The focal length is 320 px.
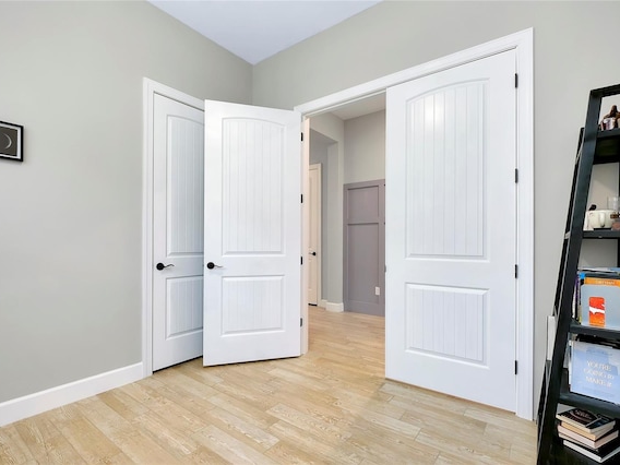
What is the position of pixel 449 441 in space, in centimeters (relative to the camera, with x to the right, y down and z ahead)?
(73, 110, 165)

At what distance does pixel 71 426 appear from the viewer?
6.02ft

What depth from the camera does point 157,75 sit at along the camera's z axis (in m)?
2.60

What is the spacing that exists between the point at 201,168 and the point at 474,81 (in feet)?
7.45

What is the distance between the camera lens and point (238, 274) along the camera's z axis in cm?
275

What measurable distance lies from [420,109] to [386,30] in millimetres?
739

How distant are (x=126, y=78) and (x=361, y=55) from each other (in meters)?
1.84

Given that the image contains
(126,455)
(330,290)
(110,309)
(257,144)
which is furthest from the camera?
(330,290)

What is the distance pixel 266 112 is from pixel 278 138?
0.24 metres

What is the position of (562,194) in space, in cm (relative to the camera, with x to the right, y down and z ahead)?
(143, -21, 177)

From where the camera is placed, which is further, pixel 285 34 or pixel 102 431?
pixel 285 34

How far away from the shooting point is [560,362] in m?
1.23

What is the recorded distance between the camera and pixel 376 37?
2512 mm

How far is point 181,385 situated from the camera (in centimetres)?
234

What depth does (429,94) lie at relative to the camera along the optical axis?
2.24 meters

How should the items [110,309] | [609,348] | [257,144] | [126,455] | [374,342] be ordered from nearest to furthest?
[609,348], [126,455], [110,309], [257,144], [374,342]

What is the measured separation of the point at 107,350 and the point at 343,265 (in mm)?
3261

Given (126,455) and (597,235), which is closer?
(597,235)

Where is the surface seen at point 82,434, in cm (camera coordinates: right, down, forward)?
(-124, 110, 175)

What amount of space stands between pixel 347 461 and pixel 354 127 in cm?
430

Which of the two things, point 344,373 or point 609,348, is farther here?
point 344,373

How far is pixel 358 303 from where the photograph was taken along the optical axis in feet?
15.5

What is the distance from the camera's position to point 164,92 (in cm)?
262
